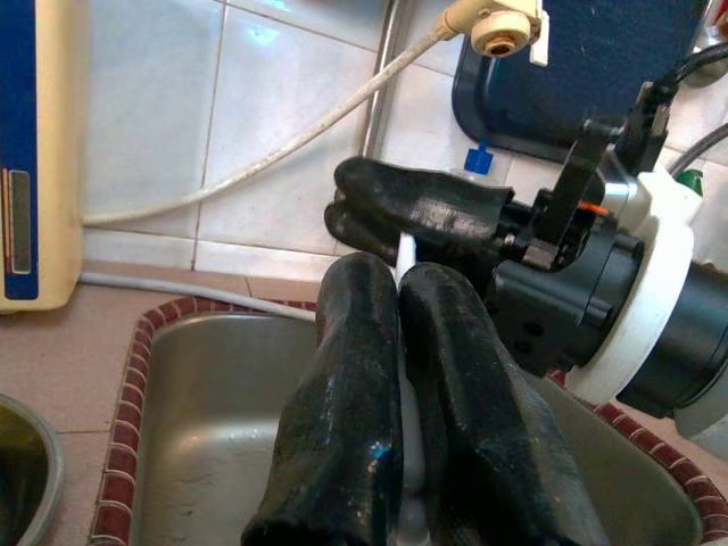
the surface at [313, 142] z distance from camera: 0.501 metres
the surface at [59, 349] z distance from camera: 0.311 metres
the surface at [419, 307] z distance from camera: 0.086 metres
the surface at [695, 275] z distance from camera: 0.128 metres
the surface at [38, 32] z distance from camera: 0.261 metres
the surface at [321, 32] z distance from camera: 0.471 metres
